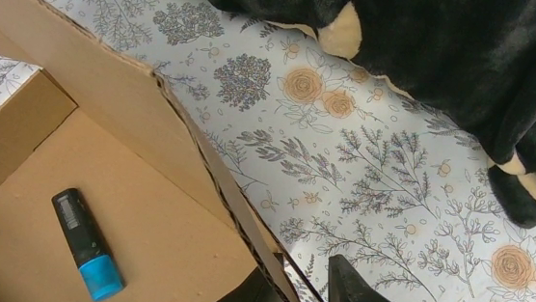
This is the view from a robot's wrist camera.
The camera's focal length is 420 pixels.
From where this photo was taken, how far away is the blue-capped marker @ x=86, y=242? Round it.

Depth: 35 cm.

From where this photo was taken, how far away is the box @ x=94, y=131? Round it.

Depth: 40 cm.

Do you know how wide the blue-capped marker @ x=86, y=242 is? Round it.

Approximately 3 cm.

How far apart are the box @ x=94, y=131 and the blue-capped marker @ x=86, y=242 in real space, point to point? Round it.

I get 11 cm.

